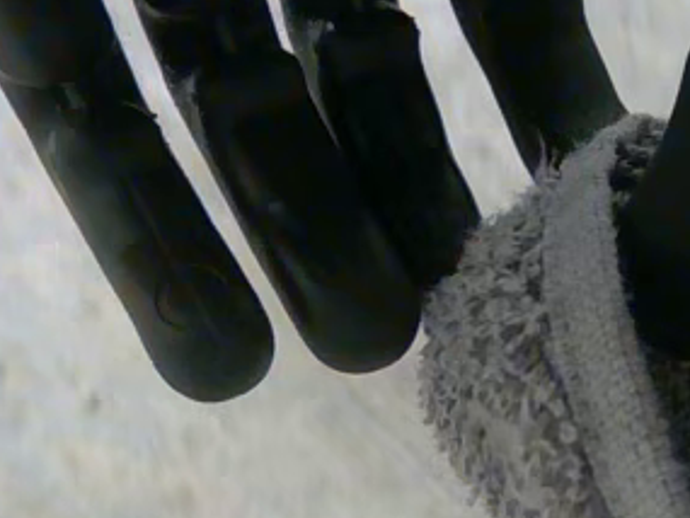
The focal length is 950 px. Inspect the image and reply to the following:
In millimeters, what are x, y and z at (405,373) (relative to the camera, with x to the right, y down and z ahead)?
(41, 78, 641)

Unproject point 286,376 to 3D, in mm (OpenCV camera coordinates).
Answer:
(-38, 79, 637)

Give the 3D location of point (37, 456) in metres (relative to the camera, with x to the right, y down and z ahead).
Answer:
(-0.191, 0.125, 0.612)

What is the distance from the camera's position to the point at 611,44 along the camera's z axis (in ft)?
2.382

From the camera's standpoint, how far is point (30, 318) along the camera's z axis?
0.639 m

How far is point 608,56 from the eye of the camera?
0.723 meters

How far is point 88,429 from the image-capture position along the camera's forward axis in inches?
24.38

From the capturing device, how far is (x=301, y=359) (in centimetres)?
64.0

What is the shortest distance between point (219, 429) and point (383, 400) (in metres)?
0.109

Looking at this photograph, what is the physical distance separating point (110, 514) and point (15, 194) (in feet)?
0.723

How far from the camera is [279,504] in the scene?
2.001 ft

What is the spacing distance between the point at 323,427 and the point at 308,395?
23 mm

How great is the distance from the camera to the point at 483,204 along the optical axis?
2.245ft

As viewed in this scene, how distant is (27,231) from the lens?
0.657 m

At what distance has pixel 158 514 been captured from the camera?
0.605 metres
